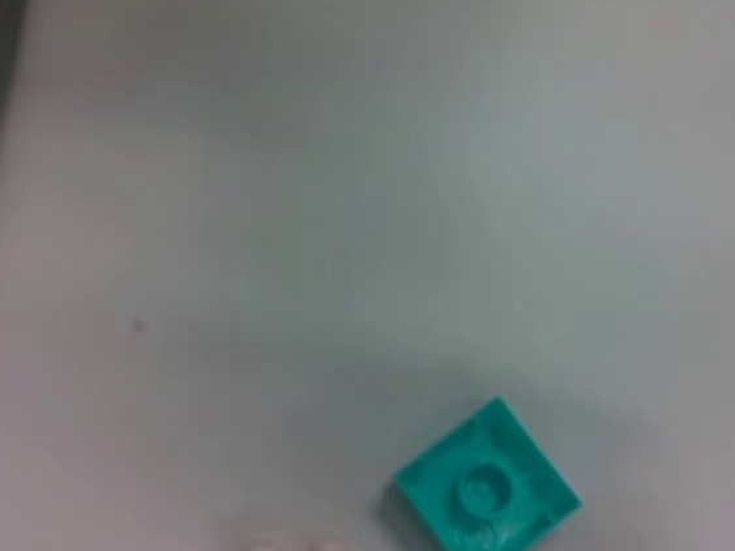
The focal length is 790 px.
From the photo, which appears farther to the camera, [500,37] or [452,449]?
[500,37]

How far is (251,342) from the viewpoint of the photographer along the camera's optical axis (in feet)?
0.66

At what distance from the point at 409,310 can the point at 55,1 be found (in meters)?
0.13

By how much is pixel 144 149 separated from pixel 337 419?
0.09 meters

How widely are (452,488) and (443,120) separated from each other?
0.317 ft

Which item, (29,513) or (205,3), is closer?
(29,513)

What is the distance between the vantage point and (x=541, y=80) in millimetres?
218

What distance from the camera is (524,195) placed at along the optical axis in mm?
211

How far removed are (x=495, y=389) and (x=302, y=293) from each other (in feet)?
0.18

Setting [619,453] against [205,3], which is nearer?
[619,453]

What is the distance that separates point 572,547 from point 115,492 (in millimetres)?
111

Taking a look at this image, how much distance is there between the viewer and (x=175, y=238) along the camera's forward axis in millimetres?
207

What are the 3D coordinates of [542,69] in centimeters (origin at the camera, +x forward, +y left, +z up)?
(21.9, -4.8, 5.6)

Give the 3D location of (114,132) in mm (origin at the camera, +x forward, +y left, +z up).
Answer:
(214, 67, 38)

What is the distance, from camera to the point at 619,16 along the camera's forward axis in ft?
0.73

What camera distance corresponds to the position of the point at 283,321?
203mm

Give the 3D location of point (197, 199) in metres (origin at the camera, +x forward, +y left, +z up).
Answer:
(0.210, 0.044, 0.020)

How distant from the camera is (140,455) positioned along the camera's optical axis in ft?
0.64

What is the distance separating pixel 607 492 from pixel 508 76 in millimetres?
112

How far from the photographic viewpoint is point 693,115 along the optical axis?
216mm

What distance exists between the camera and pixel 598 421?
0.648ft
